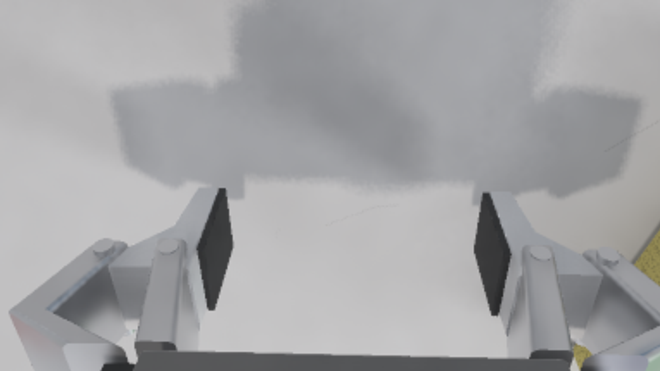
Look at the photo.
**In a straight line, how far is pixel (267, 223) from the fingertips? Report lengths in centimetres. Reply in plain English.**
3.5 centimeters from the fingertips.

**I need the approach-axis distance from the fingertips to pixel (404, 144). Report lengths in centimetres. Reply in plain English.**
Pixel (404, 144) is 1.5 centimeters ahead.

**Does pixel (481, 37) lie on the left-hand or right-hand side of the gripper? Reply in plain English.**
I'm going with right.

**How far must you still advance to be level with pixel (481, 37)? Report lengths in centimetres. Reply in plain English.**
I'd say 1.5 centimeters.

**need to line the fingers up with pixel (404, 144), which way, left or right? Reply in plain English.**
Right, I think.

